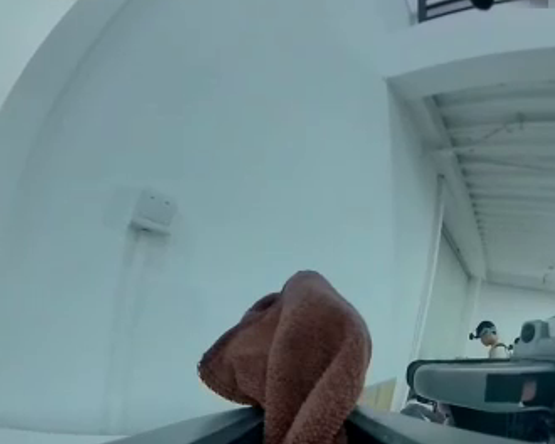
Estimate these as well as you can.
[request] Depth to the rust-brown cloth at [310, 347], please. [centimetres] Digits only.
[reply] 9.0
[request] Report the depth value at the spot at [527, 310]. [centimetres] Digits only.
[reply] 293.1
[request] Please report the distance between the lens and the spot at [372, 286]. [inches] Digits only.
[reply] 45.8
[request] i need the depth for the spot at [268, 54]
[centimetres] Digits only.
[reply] 78.8
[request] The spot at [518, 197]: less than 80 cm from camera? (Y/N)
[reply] N
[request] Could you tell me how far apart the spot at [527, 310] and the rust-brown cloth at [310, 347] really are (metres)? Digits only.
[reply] 5.183
